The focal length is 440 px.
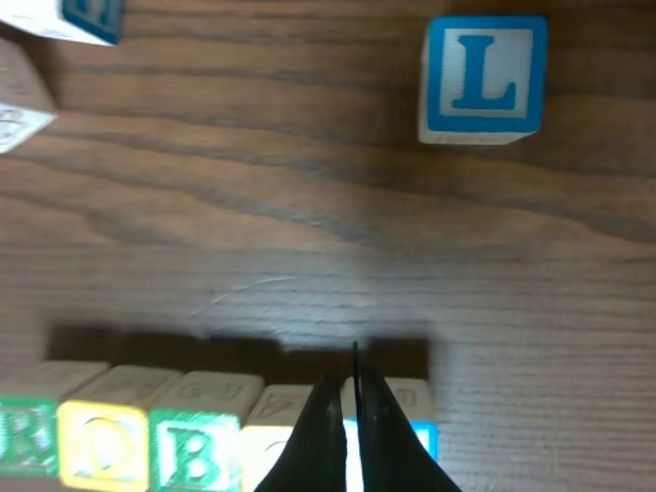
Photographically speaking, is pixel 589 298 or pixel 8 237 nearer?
pixel 589 298

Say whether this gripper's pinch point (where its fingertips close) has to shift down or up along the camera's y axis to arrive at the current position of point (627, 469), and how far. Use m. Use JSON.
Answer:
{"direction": "down", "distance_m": 0.043}

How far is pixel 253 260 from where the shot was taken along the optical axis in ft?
0.529

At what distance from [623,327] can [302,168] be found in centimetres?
12.1

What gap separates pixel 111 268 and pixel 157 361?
4.0 cm

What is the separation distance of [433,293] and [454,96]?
0.067m

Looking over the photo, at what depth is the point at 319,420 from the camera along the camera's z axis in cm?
7.2

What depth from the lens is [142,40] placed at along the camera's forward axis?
0.158 meters

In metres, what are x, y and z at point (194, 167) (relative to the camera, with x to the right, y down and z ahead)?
(-0.048, -0.028, 0.161)

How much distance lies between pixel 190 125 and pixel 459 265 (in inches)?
4.22

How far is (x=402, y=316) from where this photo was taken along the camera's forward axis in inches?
6.14

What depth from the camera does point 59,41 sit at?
162 mm

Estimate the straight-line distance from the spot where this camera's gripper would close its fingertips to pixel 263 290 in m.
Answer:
0.074

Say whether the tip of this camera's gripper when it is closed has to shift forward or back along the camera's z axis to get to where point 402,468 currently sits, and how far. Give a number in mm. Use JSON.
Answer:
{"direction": "back", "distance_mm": 37}

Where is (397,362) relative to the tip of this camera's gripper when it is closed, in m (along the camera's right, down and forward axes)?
(0.023, 0.007, 0.063)

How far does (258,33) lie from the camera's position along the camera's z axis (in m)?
0.152

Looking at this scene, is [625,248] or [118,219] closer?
[625,248]

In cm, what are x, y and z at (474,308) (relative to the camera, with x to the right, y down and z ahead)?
(5.1, 2.1, 15.2)

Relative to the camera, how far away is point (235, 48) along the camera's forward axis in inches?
6.06

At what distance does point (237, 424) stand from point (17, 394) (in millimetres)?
77

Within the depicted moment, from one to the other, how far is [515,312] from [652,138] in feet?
0.231

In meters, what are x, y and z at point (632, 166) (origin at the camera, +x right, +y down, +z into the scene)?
(0.099, -0.026, 0.141)

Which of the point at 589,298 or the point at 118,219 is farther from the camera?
the point at 118,219

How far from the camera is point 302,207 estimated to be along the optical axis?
0.157 metres

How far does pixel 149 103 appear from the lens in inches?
6.31
